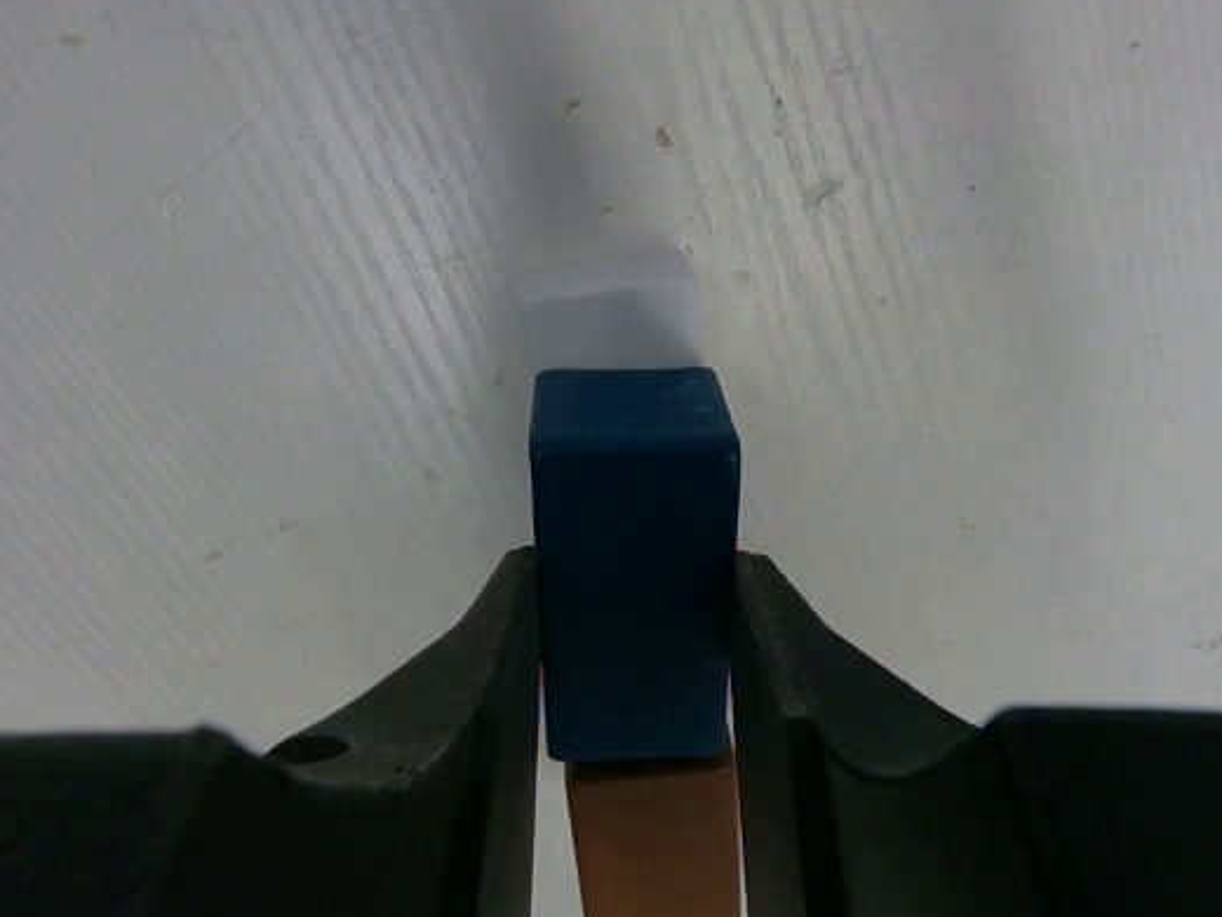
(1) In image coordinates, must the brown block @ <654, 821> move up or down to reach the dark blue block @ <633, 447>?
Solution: up
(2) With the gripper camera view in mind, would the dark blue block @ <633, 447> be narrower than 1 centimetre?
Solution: no
